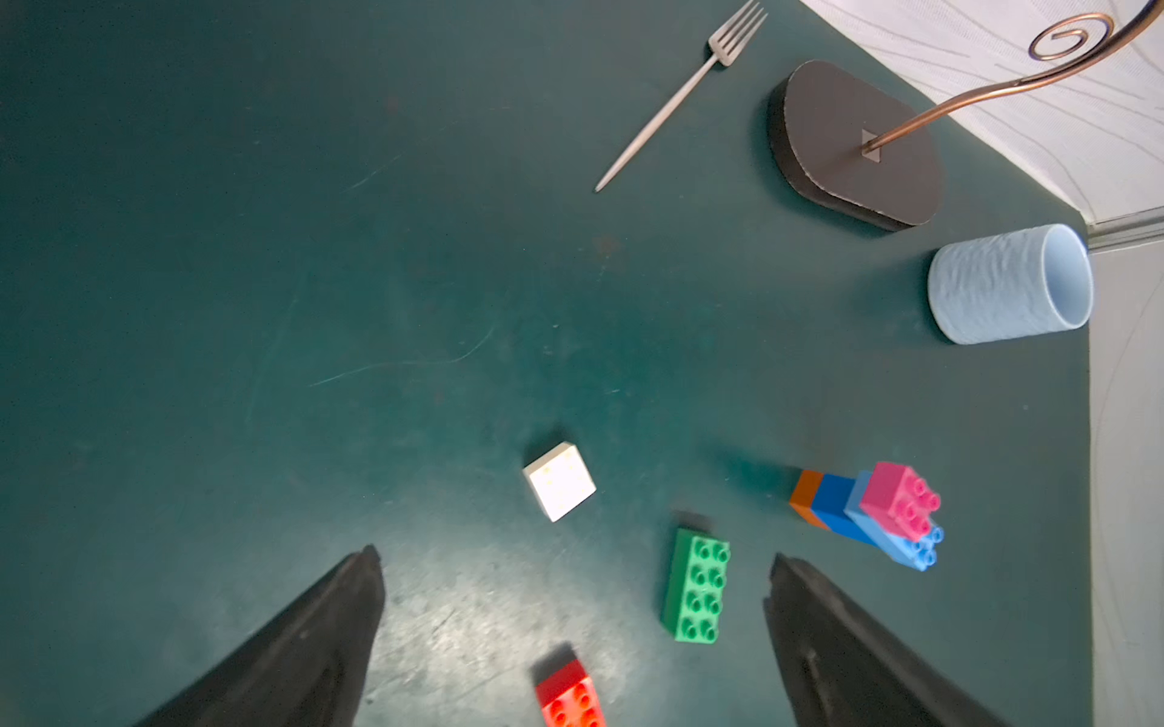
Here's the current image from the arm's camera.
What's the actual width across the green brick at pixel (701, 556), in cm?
4 centimeters

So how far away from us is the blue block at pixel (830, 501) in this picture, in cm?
30 centimeters

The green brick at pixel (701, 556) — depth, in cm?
28 centimeters

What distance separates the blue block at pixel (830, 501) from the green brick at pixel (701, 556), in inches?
4 inches

